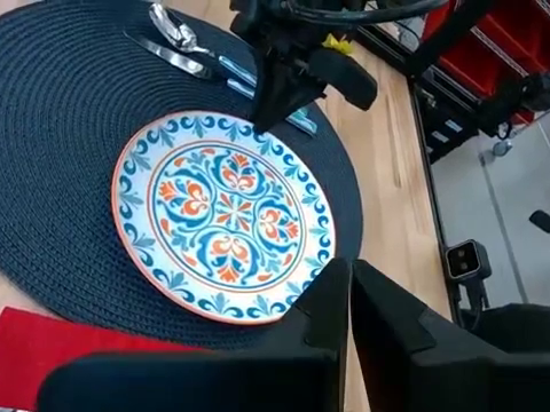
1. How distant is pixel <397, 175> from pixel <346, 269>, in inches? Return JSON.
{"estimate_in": 18.5}
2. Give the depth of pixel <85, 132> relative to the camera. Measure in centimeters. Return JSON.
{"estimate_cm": 31.2}
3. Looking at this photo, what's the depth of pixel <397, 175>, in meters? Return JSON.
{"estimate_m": 0.531}
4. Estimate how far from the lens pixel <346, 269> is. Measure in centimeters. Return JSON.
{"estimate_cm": 9.5}
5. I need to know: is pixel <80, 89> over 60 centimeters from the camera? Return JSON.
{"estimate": false}
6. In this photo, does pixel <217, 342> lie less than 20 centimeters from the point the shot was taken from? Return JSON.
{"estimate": false}
